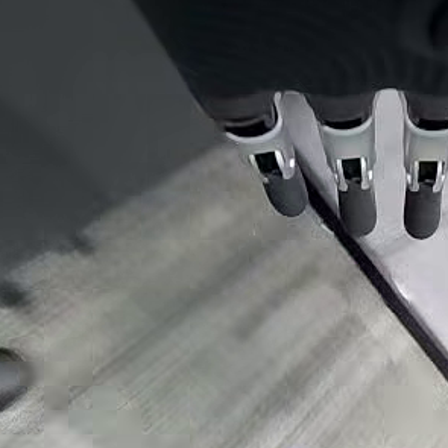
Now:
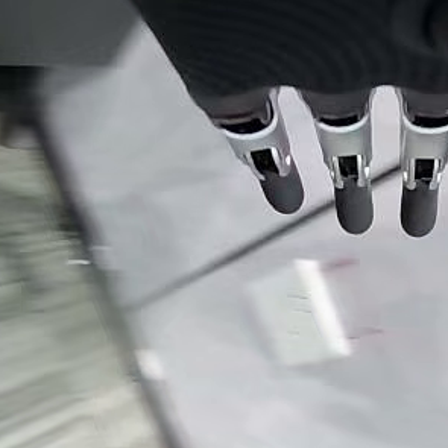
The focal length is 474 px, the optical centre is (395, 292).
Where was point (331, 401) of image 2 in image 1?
out of view
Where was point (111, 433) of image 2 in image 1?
[391, 347]
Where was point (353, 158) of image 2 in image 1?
on the gripper
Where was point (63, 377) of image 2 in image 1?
[352, 315]
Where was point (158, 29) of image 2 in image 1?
on the gripper
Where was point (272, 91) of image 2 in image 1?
on the gripper
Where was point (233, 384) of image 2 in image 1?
out of view
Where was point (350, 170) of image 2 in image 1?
on the gripper
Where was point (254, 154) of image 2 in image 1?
on the gripper
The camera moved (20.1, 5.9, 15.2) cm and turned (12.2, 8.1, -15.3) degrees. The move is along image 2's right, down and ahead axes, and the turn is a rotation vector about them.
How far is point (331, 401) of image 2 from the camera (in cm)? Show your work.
Match in image 1: out of view, so can't triangulate
Depth by eye ≈ 42.6 cm
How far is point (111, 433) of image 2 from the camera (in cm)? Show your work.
Match in image 1: (391, 347)
Lens distortion: small
Without the rotation = (391, 347) rotated by (-12.2, -8.1, 15.3) degrees = (293, 441)
Shift in x = 293 − 111 = 182 px
Pixels from centre = 293 − 395 = -102 px
Depth = (focal length × move right − pixels from centre × move ahead) ÷ shift = (474 × 20.1 − (-102) × 15.2) ÷ 182 = (9527.4 − (-1550.4)) ÷ 182 = 11077.8 ÷ 182 = 60.9 cm
